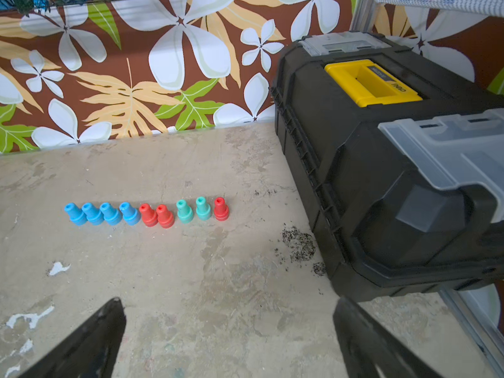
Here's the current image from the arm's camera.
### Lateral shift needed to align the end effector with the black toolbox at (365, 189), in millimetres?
Right 118 mm.

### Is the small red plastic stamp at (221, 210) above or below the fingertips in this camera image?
Above.

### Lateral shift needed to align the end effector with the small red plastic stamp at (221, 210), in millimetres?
Left 13 mm.

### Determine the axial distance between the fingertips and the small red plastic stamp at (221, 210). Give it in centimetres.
Approx. 24.2 cm.

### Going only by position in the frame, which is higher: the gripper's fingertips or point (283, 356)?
The gripper's fingertips.

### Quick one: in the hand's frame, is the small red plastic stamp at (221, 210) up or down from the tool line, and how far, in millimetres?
Down 104 mm.

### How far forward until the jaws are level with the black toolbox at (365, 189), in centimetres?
Approx. 10.4 cm.

